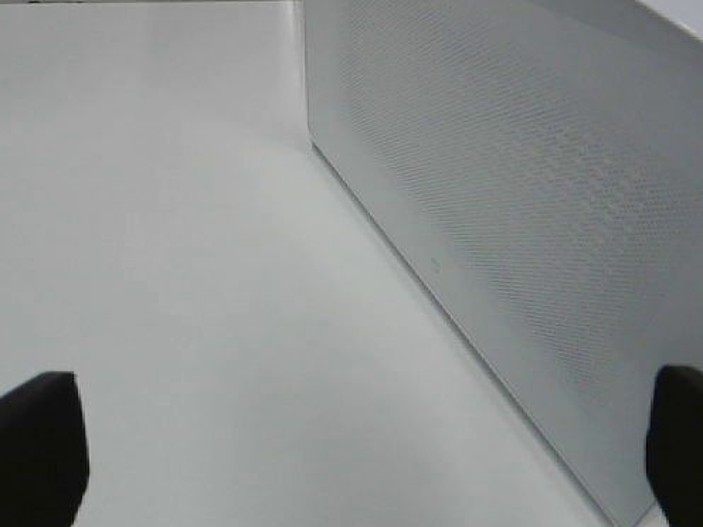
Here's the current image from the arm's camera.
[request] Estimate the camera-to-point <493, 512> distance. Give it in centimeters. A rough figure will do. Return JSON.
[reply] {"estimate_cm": 36}
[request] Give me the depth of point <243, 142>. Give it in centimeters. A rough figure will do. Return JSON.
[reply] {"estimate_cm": 53}
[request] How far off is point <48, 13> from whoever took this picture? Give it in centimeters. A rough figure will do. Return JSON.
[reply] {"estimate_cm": 64}
